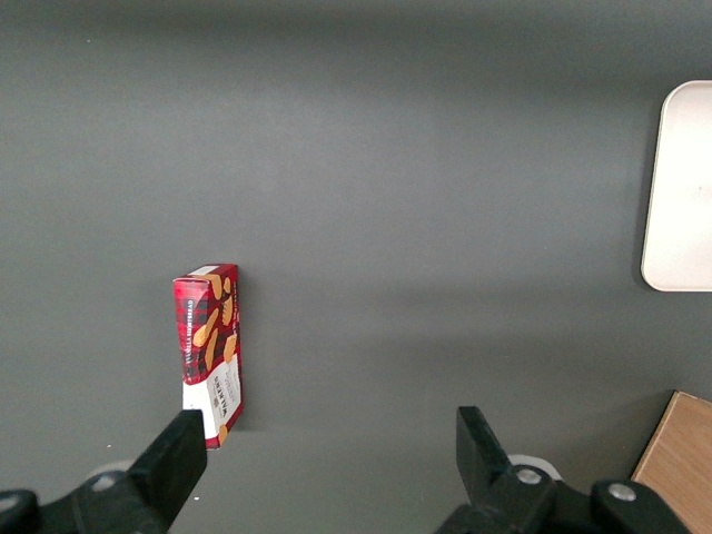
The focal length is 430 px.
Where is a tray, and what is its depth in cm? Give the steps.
Position in the image: (679, 188)
Endpoints: (676, 87), (676, 292)
Apparent size = 292 − 87 = 205 px
True size ≈ 25.1 cm
Depth = focal length × true size / apparent size = 430 × 25.1 / 205 = 52.6 cm
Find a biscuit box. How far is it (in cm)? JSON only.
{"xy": [209, 352], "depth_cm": 47.4}
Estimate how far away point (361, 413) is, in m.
0.579
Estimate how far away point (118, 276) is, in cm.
54.3
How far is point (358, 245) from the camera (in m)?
0.542
